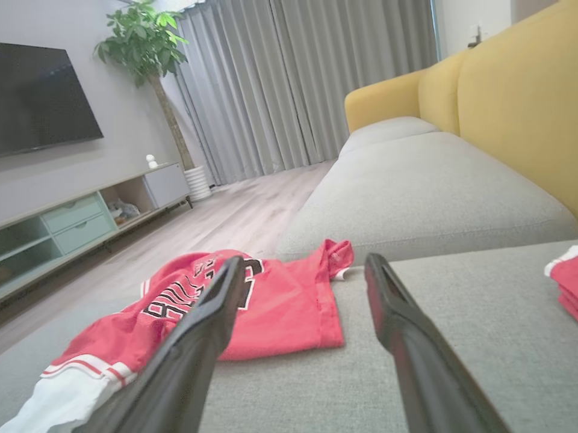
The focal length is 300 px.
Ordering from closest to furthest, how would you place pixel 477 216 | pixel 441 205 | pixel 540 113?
1. pixel 477 216
2. pixel 441 205
3. pixel 540 113

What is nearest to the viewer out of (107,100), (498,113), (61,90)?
(498,113)

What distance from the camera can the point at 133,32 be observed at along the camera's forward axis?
9.255ft

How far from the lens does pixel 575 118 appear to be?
0.500m

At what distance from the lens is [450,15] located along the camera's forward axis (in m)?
2.292

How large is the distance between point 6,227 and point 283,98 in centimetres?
277.2

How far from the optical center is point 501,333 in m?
0.213

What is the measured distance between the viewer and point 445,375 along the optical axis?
6.0cm

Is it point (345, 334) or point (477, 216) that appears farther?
point (477, 216)

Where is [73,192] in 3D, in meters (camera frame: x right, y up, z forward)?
(-1.668, 0.181, 2.353)

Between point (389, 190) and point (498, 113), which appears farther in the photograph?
point (498, 113)

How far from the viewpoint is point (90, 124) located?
2513 millimetres

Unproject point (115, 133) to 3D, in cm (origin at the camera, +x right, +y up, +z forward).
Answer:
(-158.5, 75.5, 283.0)

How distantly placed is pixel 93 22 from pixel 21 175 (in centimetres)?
167.5

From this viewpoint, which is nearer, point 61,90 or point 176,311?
point 176,311

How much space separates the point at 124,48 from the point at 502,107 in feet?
10.409

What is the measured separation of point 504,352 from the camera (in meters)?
0.197

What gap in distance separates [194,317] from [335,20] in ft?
12.154

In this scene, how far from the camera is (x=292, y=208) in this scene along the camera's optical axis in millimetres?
2075

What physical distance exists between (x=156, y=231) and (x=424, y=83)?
7.747 ft

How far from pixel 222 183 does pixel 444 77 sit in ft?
10.134

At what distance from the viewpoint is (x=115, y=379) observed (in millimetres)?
272

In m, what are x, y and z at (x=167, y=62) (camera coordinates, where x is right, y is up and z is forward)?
(-1.150, 1.457, 2.965)
